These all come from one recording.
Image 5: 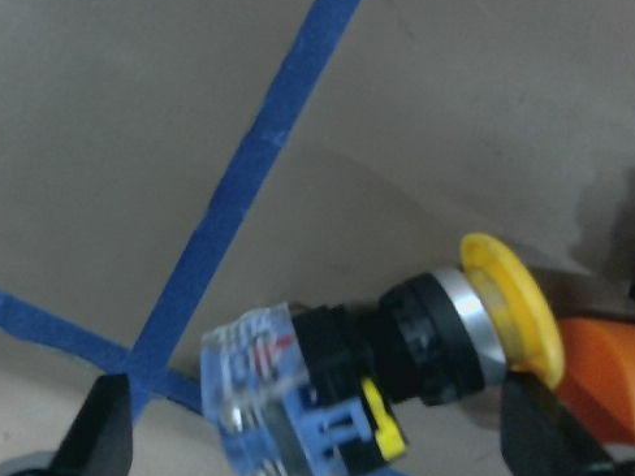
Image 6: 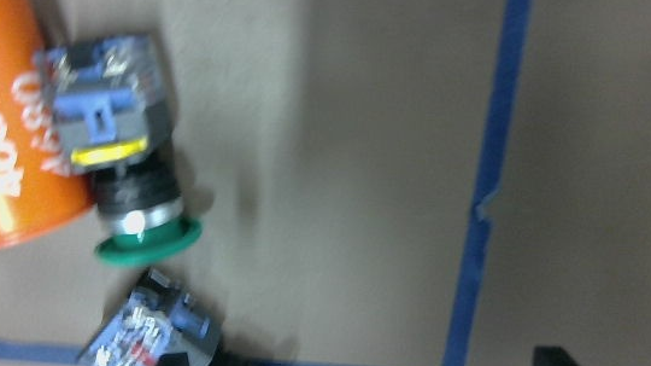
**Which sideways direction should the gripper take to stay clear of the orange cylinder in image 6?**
right

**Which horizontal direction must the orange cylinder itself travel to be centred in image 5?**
left

